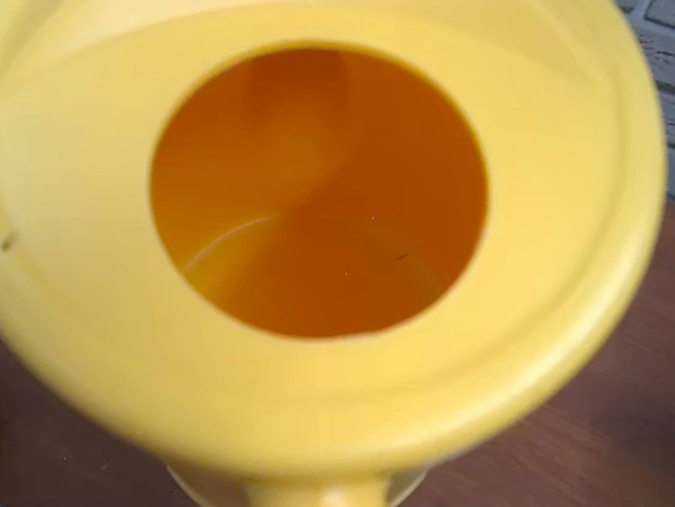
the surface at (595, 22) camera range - 8.3 cm
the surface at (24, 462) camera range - 29.5 cm
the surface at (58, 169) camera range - 7.2 cm
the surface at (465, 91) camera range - 8.0 cm
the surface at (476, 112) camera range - 7.9 cm
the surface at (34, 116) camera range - 7.4 cm
